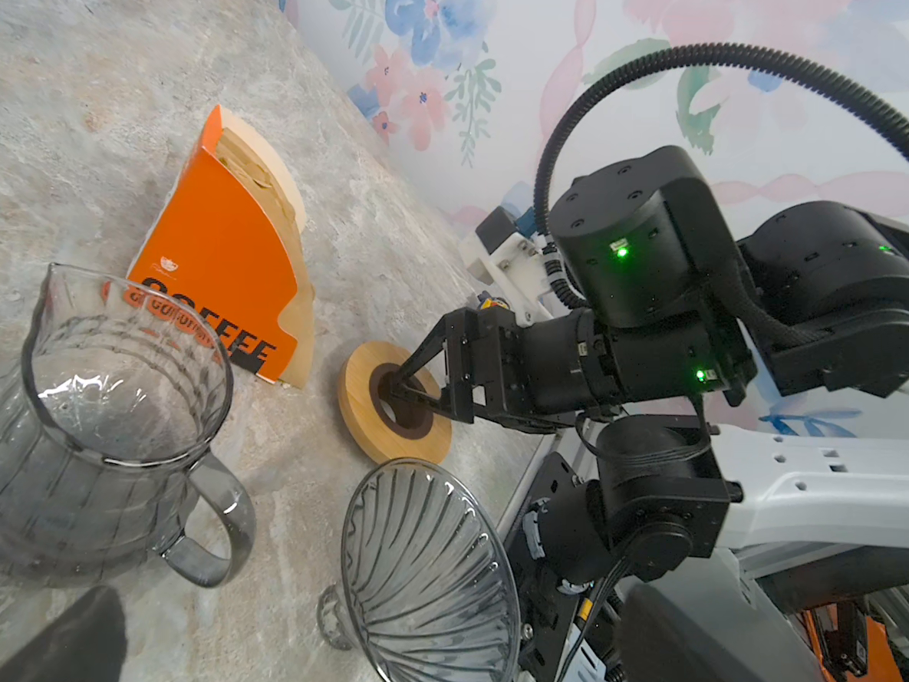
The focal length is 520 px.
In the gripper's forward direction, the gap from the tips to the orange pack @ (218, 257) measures 8.6 inches.
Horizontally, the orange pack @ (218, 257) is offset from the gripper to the left.
